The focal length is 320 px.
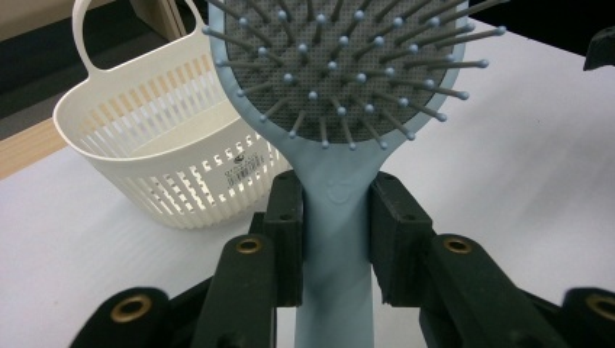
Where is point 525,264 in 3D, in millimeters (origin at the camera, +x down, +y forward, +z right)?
(67, 234, 163)

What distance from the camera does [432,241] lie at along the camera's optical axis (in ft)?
0.23

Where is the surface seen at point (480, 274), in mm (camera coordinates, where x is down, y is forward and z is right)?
(19, 60, 33)

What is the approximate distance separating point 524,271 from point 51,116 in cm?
187.7

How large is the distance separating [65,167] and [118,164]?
192 mm

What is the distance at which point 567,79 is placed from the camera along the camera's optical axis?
35.7 cm

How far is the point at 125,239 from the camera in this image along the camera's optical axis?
0.26 metres

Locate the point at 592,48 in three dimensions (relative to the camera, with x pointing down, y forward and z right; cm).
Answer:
(-8.1, 20.0, 18.2)

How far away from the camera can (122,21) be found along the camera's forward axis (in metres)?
2.02

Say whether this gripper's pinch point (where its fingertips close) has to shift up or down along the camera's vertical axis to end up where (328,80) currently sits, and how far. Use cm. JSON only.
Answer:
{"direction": "up", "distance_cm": 3.2}

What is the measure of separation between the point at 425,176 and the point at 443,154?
3.3 centimetres

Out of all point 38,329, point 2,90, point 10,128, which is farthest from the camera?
point 2,90

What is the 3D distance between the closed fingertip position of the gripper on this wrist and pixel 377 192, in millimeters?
28

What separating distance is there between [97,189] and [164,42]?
6.039ft

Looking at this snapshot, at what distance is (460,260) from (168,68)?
0.27 m

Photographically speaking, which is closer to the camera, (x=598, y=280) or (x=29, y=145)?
(x=598, y=280)

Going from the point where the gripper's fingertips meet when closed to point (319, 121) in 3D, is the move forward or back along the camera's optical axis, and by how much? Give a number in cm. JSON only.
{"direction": "back", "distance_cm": 3.1}

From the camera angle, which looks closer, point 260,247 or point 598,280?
point 260,247

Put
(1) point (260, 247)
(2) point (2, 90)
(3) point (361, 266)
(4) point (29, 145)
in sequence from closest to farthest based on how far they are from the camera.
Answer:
1. (1) point (260, 247)
2. (3) point (361, 266)
3. (4) point (29, 145)
4. (2) point (2, 90)

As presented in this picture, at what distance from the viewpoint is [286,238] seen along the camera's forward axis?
77 millimetres

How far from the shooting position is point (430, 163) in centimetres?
29.9

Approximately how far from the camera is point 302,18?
0.251 ft

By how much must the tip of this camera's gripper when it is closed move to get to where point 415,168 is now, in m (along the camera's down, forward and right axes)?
(-0.013, 0.182, 0.091)

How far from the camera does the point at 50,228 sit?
0.27 metres

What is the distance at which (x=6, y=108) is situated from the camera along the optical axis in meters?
1.53

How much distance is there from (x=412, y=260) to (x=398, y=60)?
5.0 centimetres

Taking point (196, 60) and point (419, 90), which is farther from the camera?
point (196, 60)
